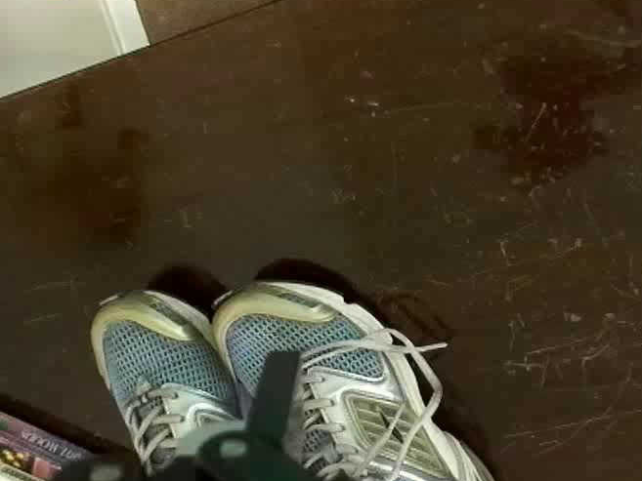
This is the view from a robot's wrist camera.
How far into the scene is the table seen at column 419, row 156, counting from the camera (cm)? Answer in a sentence. Answer: It's roughly 48.6 cm from the lens.
Distance of the surface at column 386, row 350 from the lens (cm)? Answer in a sentence. Answer: Its depth is about 47.4 cm.
Is the surface at column 116, row 230 less than 100 cm from the camera? (yes/no) Answer: Yes.
If you measured from the camera, how much farther would the surface at column 195, row 180 be than the surface at column 506, row 136 (cm)? Answer in a sentence. Answer: It's 7.5 cm deeper.
Work out how far the surface at column 53, row 237 is from the camera's viewpoint. Give it in cm. Tell me briefly. Answer: 58.9 cm from the camera.
